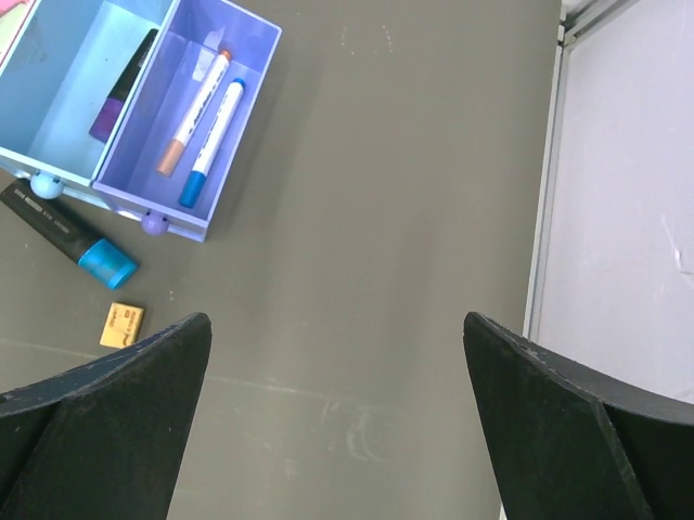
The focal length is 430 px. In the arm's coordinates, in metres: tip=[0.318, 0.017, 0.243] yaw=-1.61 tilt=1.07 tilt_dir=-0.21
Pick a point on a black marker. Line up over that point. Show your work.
Black marker: at (59, 224)
Spot straight below the gripper: (259, 329)
Gap right in the picture ≈ -0.154 m
Gap up in the picture ≈ 0.075 m
Picture right, in the arm's axes = (cos(yaw), sin(yaw)) = (cos(-1.61), sin(-1.61)) = (-0.039, -0.999)
Picture up, in the arm's axes = (-sin(yaw), cos(yaw)) = (0.999, -0.039)
Move = gap right × picture right + gap up × picture up = -0.154 × (-0.039, -0.999) + 0.075 × (0.999, -0.039) = (0.081, 0.151) m
Goal = tip + move = (0.318, 0.017) + (0.081, 0.151) = (0.399, 0.168) m
Length of the move = √(0.081² + 0.151²) = 0.171 m
Lined up before moving (within 0.02 m)? 0.171 ≥ 0.02, so no
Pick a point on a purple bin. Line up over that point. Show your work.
Purple bin: at (203, 27)
Spot straight below the gripper: (259, 329)
Gap right in the picture ≈ -0.061 m
Gap up in the picture ≈ 0.244 m
Picture right, in the arm's axes = (cos(yaw), sin(yaw)) = (cos(-1.61), sin(-1.61)) = (-0.039, -0.999)
Picture up, in the arm's axes = (-sin(yaw), cos(yaw)) = (0.999, -0.039)
Move = gap right × picture right + gap up × picture up = -0.061 × (-0.039, -0.999) + 0.244 × (0.999, -0.039) = (0.246, 0.051) m
Goal = tip + move = (0.318, 0.017) + (0.246, 0.051) = (0.564, 0.068) m
Length of the move = √(0.246² + 0.051²) = 0.251 m
Lined up before moving (within 0.02 m)? 0.251 ≥ 0.02, so no
